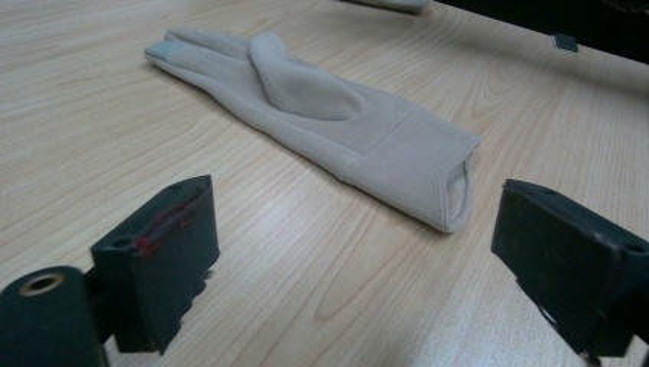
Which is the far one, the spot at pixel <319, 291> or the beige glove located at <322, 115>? the beige glove located at <322, 115>
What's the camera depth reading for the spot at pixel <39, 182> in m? 0.157 m
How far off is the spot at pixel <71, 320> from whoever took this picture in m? 0.051 m
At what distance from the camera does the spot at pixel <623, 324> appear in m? 0.063 m
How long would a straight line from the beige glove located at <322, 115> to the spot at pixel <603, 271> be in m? 0.161 m
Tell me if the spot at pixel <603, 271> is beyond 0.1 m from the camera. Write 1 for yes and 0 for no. 0
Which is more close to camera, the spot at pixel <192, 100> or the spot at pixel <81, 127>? the spot at pixel <81, 127>
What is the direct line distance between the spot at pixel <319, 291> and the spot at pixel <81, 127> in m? 0.165 m
